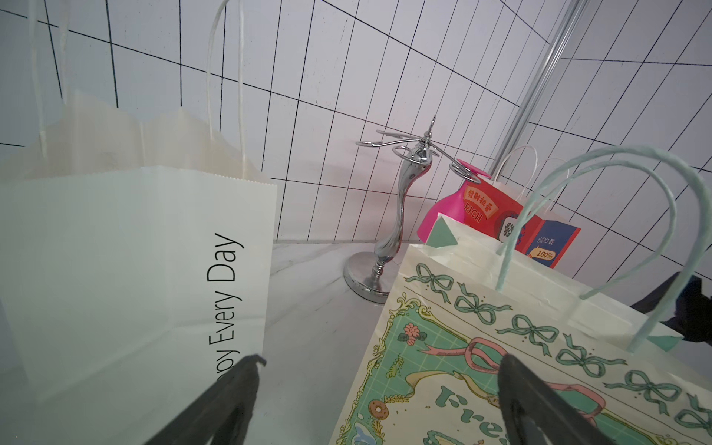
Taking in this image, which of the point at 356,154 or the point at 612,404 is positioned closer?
the point at 612,404

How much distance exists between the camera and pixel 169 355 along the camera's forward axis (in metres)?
0.188

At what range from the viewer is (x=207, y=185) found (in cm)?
15.5

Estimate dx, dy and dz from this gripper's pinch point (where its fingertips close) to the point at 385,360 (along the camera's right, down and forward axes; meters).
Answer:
(0.013, 0.051, 0.102)

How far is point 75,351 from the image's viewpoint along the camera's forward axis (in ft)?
0.469

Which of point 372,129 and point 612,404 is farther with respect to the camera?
point 372,129

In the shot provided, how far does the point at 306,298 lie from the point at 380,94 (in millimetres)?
428

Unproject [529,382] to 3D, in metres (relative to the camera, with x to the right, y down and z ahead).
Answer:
(0.046, 0.042, 0.071)

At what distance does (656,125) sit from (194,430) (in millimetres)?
850

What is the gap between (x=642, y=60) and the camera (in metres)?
0.557

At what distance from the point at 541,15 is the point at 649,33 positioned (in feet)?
0.735

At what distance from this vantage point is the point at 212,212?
164 millimetres

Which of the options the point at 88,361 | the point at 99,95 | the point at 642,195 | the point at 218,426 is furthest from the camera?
the point at 642,195

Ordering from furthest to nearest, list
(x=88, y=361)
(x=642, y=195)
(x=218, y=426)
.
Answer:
(x=642, y=195), (x=88, y=361), (x=218, y=426)

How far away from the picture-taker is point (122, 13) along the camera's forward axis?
334 mm

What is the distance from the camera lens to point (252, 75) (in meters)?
0.432

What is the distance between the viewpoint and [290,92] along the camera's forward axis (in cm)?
47.1

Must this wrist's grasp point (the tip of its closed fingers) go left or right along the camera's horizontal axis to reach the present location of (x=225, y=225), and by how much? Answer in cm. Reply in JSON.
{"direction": "left", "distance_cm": 9.9}

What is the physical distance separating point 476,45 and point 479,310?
0.650 metres

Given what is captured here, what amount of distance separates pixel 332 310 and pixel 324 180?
28.0 centimetres

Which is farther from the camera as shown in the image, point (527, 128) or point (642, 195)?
point (527, 128)

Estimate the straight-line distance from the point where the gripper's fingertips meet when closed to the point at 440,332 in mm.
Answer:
97

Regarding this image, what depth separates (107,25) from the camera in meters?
0.334

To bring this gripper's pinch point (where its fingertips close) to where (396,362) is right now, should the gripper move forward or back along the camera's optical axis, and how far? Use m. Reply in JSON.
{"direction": "forward", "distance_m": 0.099}

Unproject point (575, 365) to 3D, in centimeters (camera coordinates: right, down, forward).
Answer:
(12.5, 8.0, 15.1)

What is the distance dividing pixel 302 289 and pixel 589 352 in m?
0.415

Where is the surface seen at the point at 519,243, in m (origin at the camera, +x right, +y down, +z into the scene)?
(0.249, 0.031, 0.415)
